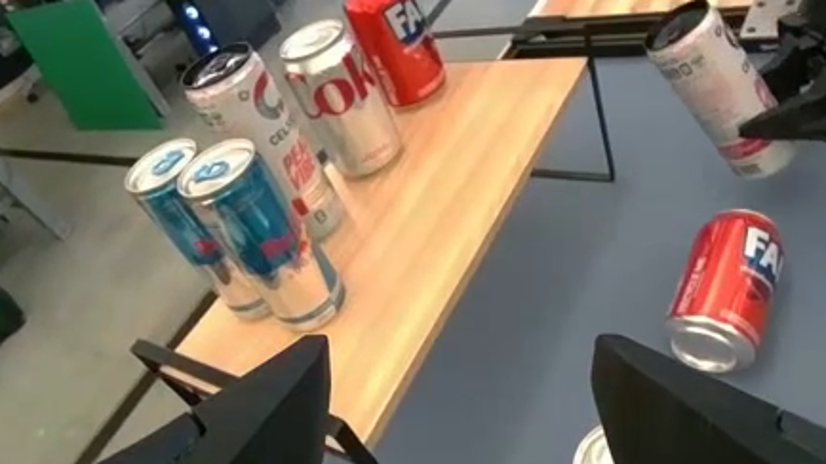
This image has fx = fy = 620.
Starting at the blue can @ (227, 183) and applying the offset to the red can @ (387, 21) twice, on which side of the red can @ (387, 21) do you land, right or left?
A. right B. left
A
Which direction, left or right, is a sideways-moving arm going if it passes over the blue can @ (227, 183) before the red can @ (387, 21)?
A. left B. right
B
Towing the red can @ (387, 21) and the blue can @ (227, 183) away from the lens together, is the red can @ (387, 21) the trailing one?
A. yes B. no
B
